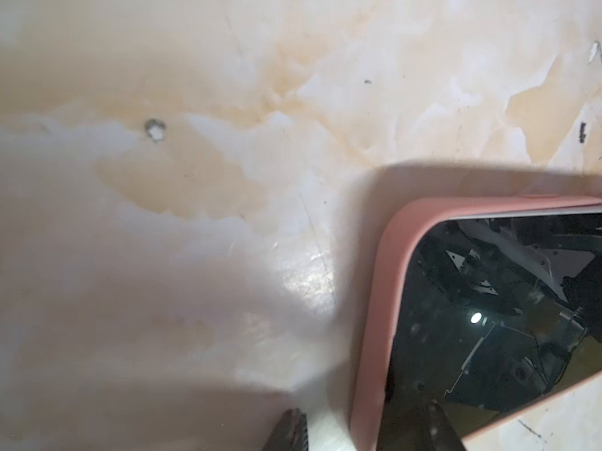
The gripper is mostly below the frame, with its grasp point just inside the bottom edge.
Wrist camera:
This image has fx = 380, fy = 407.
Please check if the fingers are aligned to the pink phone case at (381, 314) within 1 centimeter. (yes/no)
no

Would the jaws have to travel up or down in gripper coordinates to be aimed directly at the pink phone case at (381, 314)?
up

